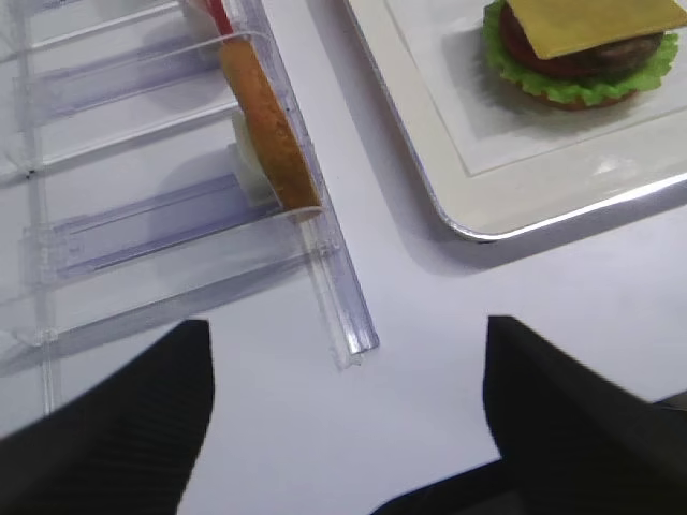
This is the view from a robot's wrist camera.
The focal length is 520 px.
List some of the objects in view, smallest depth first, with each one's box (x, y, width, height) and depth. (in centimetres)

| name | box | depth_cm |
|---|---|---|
| yellow cheese slice | [508, 0, 179, 59] | 30.1 |
| burger | [483, 0, 204, 111] | 30.6 |
| green lettuce | [483, 0, 195, 106] | 30.9 |
| red tomato slice | [500, 4, 99, 75] | 32.0 |
| white tray | [348, 0, 339, 241] | 32.3 |
| white paper sheet | [388, 0, 299, 176] | 33.5 |

